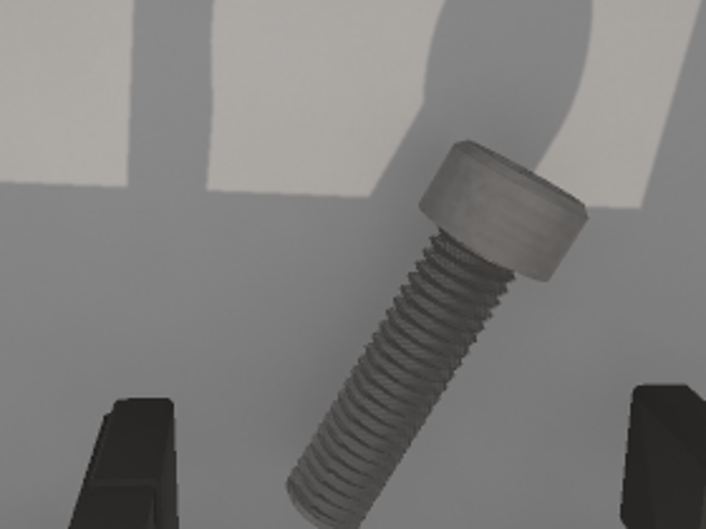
Operator: how about the bolt @ 432,326, is it farther than 200 mm from the camera
Yes or no?
Robot: no
Operator: How much distance lies between point 21,469 and the tray @ 185,99, point to point in millimetres?
Robot: 62 mm
Operator: Measure how far the bolt @ 432,326 and point 558,502 are from each other. Use millimetres.
Robot: 46 mm
Operator: Need to know the nearer one: point 253,500 or the tray @ 185,99.
Robot: the tray @ 185,99
Operator: Ranking point 558,502 and point 225,134 by distance from the camera, which comes out farther?
Robot: point 558,502
Operator: Looking at this photo, what's the depth of point 192,34 in millimetres?
Robot: 98 mm
